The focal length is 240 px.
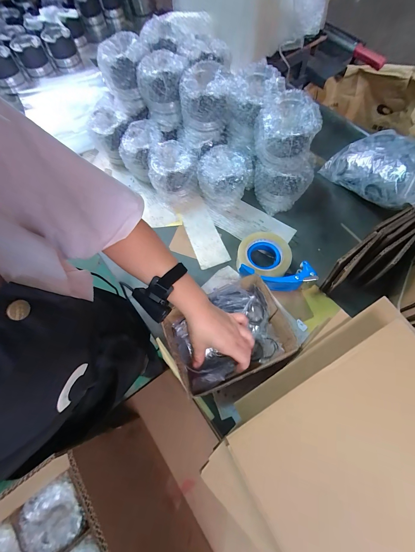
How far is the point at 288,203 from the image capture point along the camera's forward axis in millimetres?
589

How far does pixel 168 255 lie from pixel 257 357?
0.265m

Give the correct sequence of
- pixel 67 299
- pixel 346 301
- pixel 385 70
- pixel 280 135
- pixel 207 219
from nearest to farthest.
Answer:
1. pixel 67 299
2. pixel 280 135
3. pixel 346 301
4. pixel 207 219
5. pixel 385 70

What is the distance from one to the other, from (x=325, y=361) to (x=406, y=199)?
0.371 meters

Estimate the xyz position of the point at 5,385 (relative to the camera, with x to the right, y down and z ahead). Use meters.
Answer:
(-0.146, 0.079, 0.170)

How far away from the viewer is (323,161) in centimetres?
66.5

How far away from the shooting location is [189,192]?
615mm

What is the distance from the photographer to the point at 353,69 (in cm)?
100.1

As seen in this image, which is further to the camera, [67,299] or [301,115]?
[301,115]

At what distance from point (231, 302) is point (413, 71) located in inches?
49.31

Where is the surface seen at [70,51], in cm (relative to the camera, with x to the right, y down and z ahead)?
(-49.1, -80.8, 84.7)

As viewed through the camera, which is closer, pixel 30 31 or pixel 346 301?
pixel 346 301

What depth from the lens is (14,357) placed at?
0.176 meters

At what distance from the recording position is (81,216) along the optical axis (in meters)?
0.273

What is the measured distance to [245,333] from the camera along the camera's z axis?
41.9 cm

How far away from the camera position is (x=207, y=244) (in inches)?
22.98

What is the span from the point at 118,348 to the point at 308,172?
55.0cm

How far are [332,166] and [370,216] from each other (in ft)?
0.571

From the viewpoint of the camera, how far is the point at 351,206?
0.608m

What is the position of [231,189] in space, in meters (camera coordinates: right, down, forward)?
(0.055, -0.201, 0.545)

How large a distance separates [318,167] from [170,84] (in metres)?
0.435

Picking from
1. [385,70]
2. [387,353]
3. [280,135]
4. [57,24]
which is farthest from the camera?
[385,70]

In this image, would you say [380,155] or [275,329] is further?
[380,155]
